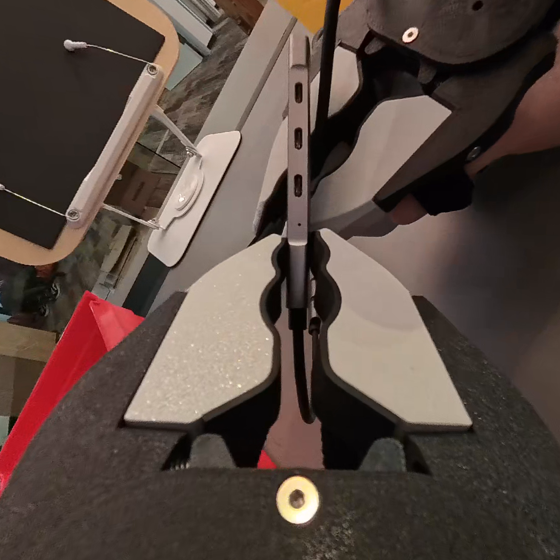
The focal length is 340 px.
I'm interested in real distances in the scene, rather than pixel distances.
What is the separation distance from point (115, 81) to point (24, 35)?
0.10 metres

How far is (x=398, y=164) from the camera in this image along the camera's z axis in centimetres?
12.1

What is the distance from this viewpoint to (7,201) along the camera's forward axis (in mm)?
393

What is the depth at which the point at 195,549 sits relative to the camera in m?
0.05

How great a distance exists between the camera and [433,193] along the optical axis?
0.14 m

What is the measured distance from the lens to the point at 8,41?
37.4 centimetres

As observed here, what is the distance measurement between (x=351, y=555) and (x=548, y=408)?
152 millimetres

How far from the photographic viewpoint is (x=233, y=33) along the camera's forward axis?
3362 mm

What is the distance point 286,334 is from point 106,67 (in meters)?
0.37

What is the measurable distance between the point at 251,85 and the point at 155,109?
6.88 inches

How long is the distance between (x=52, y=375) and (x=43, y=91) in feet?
1.01

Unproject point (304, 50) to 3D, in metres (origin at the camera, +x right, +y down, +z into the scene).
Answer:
(0.010, -0.088, 0.125)

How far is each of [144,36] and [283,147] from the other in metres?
0.37

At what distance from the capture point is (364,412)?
0.220 feet

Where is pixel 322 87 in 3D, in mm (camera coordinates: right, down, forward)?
(18, -77, 131)

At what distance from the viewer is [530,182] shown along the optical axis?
18.2cm

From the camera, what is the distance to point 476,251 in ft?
0.63

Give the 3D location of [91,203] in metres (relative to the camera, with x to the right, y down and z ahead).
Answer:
(-0.215, -0.091, 0.407)
